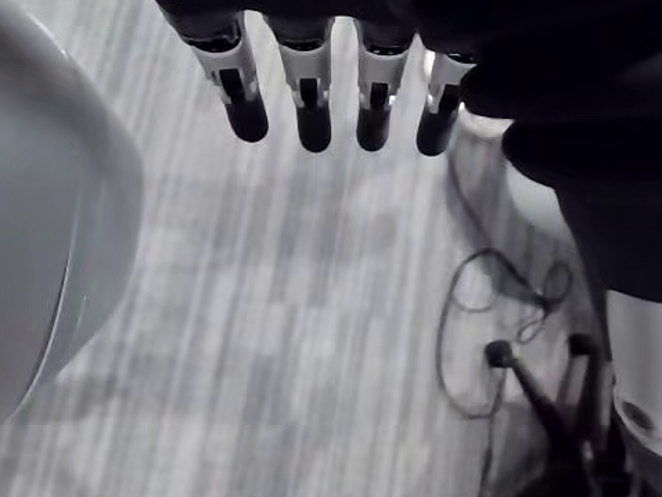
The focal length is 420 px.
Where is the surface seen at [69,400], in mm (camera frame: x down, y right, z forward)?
(195, -333, 557)

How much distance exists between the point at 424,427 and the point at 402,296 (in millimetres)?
282

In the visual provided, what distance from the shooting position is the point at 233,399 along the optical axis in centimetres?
67.7

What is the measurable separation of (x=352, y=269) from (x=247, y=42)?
0.681m

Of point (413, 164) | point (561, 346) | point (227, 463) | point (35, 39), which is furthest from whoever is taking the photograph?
point (561, 346)

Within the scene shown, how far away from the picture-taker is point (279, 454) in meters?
0.718

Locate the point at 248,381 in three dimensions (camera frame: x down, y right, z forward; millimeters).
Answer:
(215, -132, 689)

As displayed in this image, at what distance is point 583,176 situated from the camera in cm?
6.8

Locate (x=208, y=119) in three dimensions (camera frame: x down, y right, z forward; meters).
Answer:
(-0.196, -0.185, 0.639)

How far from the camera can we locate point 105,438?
1.910ft

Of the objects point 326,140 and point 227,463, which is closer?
point 326,140

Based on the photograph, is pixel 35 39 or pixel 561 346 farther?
pixel 561 346

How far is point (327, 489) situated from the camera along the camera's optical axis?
767 millimetres

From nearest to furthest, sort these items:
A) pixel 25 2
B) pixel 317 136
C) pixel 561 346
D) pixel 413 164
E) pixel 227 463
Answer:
pixel 317 136 < pixel 25 2 < pixel 227 463 < pixel 413 164 < pixel 561 346

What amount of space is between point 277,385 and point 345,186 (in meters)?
0.371

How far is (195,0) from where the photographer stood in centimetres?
8.2

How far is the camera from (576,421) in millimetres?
1005

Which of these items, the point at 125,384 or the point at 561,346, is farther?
the point at 561,346

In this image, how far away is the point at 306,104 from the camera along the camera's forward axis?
149 millimetres

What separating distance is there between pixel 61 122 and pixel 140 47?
1.488 feet

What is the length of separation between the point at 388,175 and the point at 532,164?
76.2 centimetres

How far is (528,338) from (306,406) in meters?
0.627

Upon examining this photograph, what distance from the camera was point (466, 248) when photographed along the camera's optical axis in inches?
37.04
